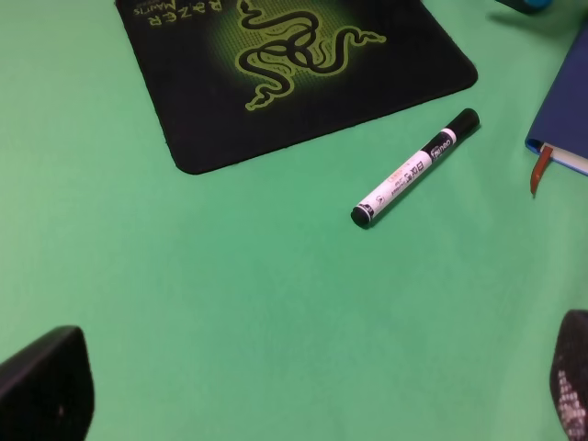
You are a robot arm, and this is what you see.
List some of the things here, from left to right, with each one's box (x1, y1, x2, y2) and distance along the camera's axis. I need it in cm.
1. black mouse pad: [117, 0, 477, 174], 49.3 cm
2. black and white marker: [351, 108, 480, 227], 45.9 cm
3. dark blue notebook: [526, 22, 588, 175], 45.3 cm

